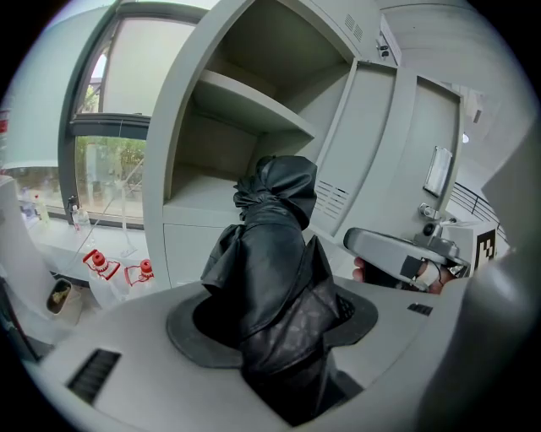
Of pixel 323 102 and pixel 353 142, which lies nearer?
pixel 353 142

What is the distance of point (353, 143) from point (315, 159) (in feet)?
0.290

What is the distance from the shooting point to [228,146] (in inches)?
19.13

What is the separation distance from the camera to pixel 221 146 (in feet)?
1.555

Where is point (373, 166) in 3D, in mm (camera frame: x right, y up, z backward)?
(184, 87, -187)

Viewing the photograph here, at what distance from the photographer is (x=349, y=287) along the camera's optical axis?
0.238 ft

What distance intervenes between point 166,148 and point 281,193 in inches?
5.93

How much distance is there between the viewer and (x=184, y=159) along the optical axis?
432mm

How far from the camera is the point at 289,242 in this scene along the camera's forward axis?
10.4cm

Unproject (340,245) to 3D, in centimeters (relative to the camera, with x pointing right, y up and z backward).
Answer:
(13.5, -6.1, -23.0)

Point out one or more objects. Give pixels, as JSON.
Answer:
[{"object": "umbrella", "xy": [271, 261]}]

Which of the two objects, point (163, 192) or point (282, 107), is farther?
point (282, 107)

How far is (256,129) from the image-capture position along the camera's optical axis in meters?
0.454

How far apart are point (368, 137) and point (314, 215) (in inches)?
7.58

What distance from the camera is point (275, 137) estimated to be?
0.402 metres

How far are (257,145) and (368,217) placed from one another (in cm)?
49.9

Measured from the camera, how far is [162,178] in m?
0.133

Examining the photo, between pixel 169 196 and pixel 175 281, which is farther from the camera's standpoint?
pixel 175 281
